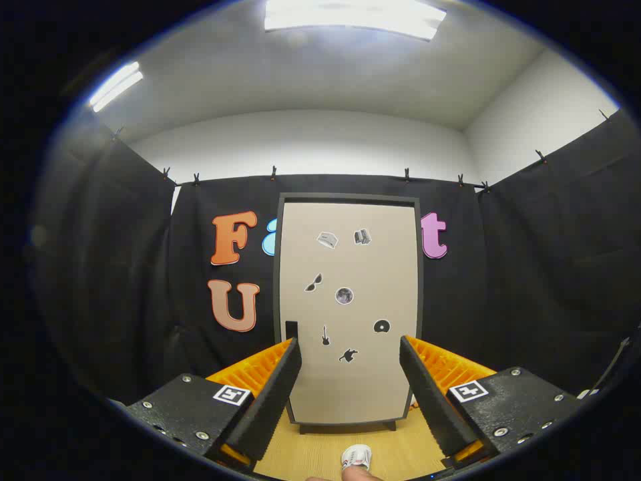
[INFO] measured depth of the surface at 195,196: 120.2 centimeters
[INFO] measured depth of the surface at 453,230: 106.3 centimeters
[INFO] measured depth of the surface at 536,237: 70.1 centimeters
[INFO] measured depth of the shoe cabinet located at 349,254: 52.6 centimeters
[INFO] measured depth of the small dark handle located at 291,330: 46.6 centimeters
